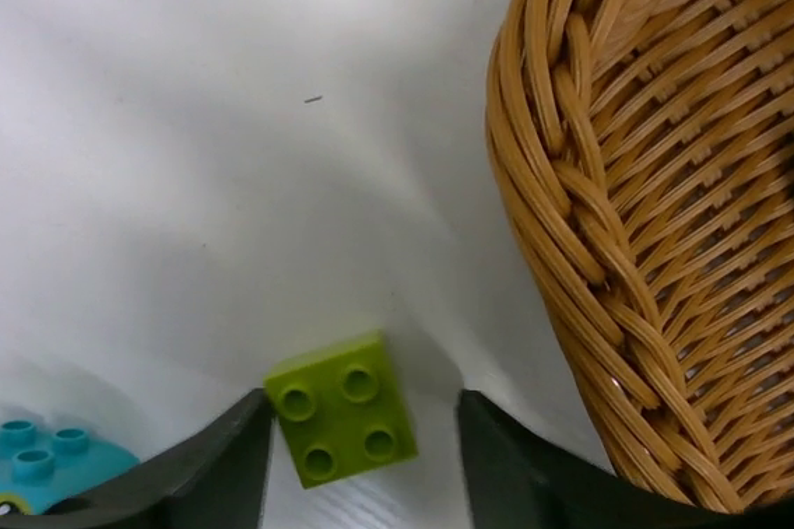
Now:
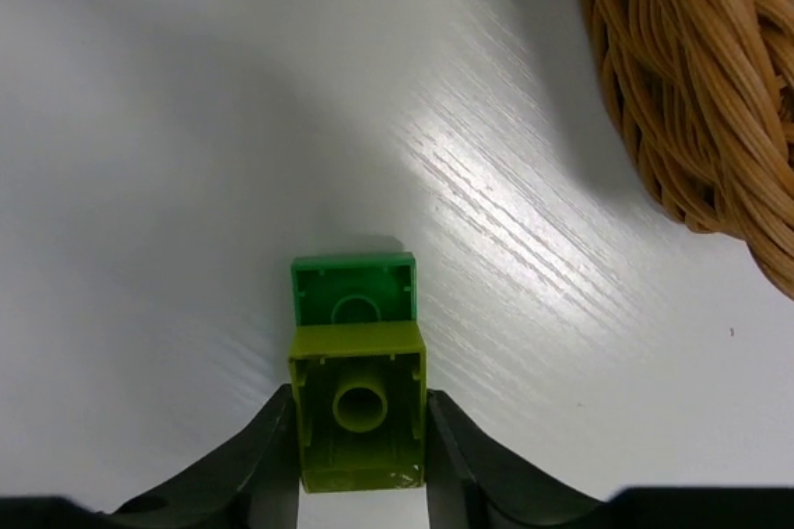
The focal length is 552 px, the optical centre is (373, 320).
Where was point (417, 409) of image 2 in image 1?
moved
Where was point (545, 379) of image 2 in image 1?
out of view
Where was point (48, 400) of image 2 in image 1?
out of view
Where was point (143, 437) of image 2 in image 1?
out of view
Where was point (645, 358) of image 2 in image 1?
out of view
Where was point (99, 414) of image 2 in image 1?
out of view
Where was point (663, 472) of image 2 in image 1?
out of view
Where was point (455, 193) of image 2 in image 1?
out of view
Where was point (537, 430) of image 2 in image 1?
out of view
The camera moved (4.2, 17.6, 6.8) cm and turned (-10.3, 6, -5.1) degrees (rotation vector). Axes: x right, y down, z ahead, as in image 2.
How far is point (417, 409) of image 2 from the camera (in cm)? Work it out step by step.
In image 1: it moved, so can't triangulate
Depth by eye ≈ 13.7 cm
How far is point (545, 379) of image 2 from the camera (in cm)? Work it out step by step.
In image 1: out of view, so can't triangulate
Depth by eye ≈ 16.4 cm
